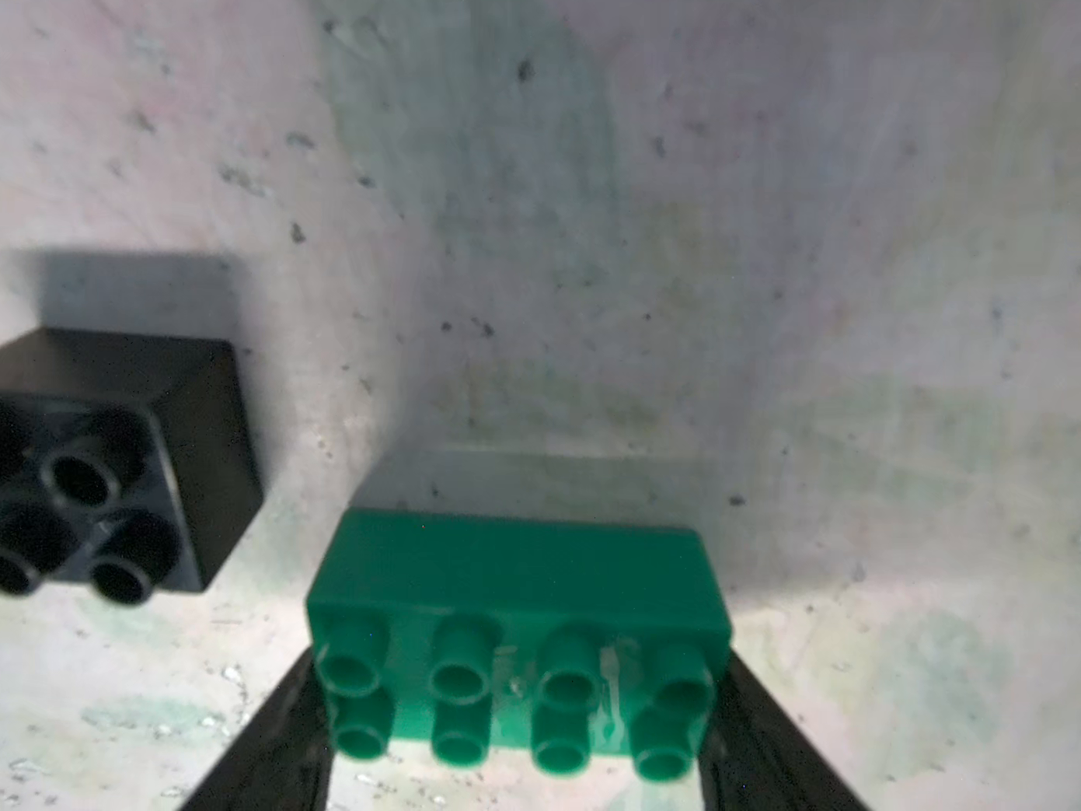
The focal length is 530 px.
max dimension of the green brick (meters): 0.062
